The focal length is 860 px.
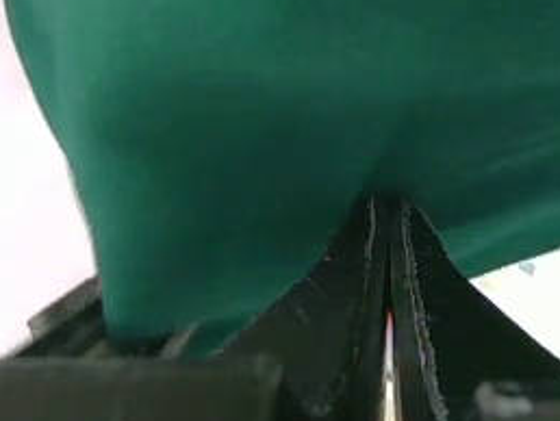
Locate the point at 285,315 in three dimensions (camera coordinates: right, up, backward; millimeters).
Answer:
(1, -11, -96)

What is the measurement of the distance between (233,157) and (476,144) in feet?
0.131

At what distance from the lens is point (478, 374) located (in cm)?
7.7

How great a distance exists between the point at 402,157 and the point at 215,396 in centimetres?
10.8

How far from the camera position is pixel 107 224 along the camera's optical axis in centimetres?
14.9

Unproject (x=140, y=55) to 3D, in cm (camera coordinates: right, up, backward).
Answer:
(-2.0, 2.3, -12.7)

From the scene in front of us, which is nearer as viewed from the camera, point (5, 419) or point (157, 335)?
point (5, 419)

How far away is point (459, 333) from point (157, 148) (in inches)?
2.57

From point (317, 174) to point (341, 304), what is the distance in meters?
0.046

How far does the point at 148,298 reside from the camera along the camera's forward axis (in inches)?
6.26

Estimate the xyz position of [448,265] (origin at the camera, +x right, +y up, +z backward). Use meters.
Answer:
(0.022, -0.007, -0.110)

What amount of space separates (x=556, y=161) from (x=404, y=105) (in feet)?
0.113

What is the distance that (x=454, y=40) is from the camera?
0.398ft

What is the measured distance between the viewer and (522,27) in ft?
0.396

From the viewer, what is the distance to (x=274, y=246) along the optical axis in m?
0.154

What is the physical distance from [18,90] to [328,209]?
64.9cm

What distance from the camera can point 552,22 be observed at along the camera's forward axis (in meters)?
0.121

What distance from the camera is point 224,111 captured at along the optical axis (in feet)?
0.432

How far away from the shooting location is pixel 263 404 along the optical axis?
0.037 metres
